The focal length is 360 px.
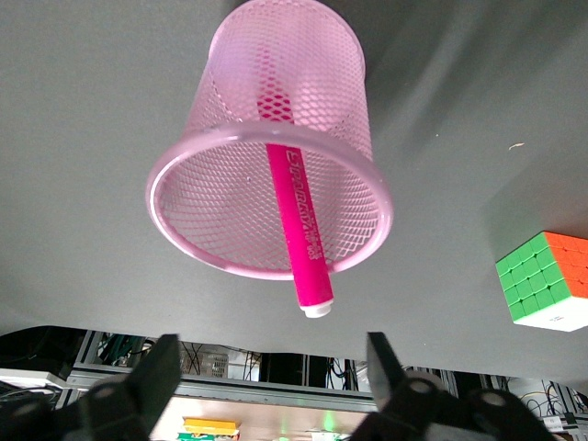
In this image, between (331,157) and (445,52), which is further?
(445,52)

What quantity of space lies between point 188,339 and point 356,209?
50.3cm

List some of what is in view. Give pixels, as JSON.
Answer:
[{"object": "pink mesh cup", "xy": [275, 198]}]

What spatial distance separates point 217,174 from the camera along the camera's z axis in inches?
6.86

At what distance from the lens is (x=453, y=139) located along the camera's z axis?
217 millimetres

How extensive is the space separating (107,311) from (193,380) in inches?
28.05

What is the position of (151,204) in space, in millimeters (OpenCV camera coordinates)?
(-52, -7, 126)

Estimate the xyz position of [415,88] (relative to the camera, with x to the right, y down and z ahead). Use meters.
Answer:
(0.064, -0.073, 0.191)

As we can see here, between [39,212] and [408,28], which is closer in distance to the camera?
[408,28]

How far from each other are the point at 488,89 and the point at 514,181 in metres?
0.085

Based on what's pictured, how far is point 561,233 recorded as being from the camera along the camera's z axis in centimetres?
29.3

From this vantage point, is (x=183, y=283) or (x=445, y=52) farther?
(x=183, y=283)

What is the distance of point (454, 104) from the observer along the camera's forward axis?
0.647 ft

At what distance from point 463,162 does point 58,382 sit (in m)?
1.250

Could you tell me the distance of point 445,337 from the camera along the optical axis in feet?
1.674

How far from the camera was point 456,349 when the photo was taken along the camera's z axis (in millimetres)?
552

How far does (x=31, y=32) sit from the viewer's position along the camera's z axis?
0.573 ft

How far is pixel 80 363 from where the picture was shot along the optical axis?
107.0cm
